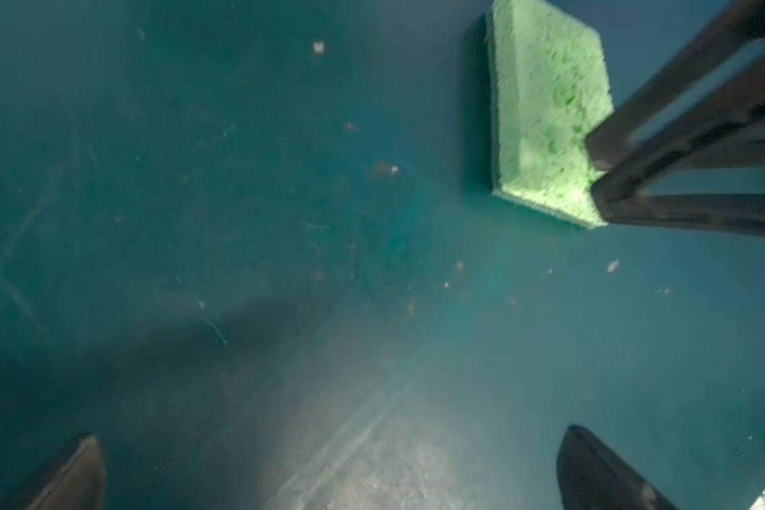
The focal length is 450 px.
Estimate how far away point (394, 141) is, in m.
0.205
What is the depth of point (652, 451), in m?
0.208
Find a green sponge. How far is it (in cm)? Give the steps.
Location: (552, 103)
Endpoints: (548, 3), (555, 215)
Apparent size = √((555 − 548)² + (215 − 3)²) = 212 px
Physical size ≈ 11.5 cm
Depth = focal length × physical size / apparent size = 450 × 11.5 / 212 = 24.4 cm
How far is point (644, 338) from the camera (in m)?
0.231
